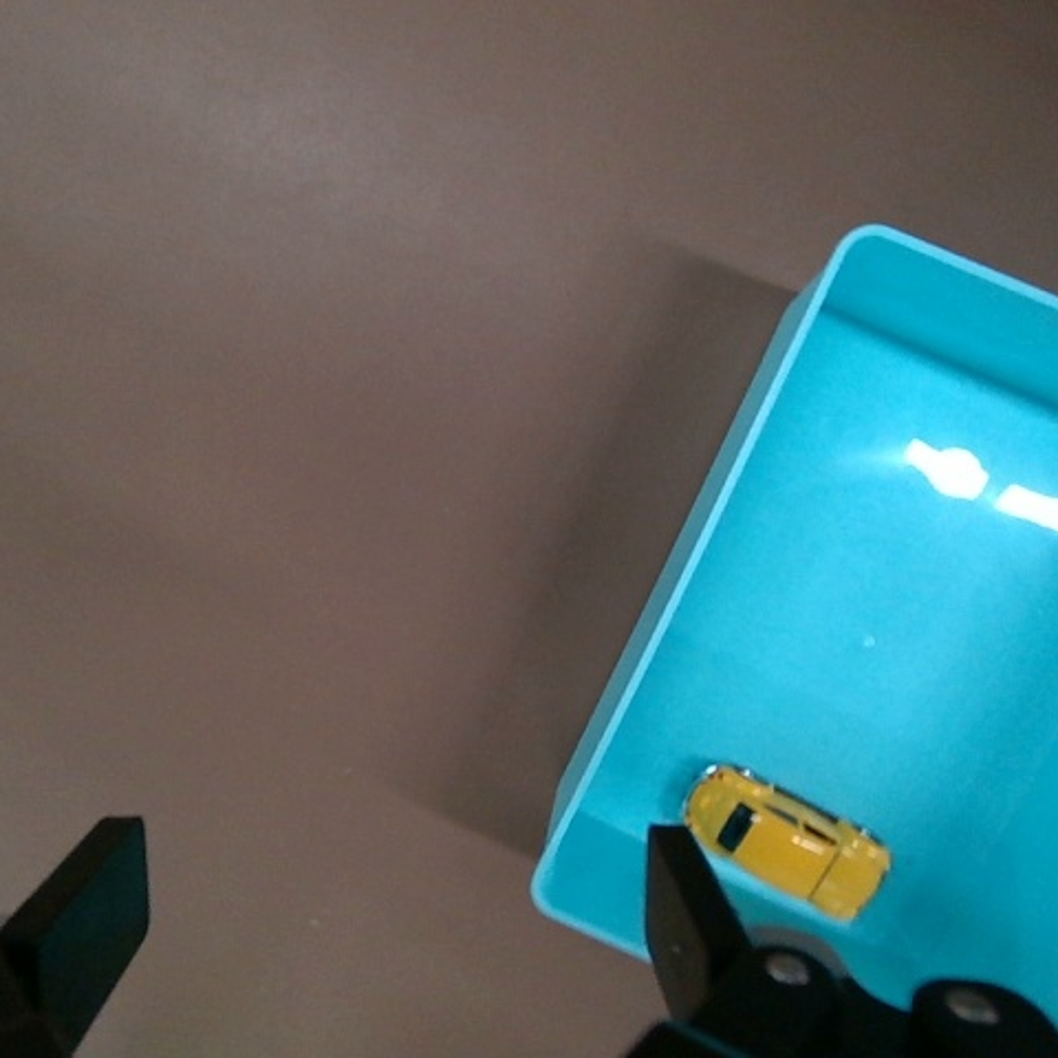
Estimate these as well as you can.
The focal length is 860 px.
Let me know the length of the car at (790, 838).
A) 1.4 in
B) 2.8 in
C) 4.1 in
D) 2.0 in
C)
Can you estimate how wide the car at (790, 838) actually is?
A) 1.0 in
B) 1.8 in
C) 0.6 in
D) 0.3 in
B)
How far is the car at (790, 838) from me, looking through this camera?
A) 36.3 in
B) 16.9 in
B)
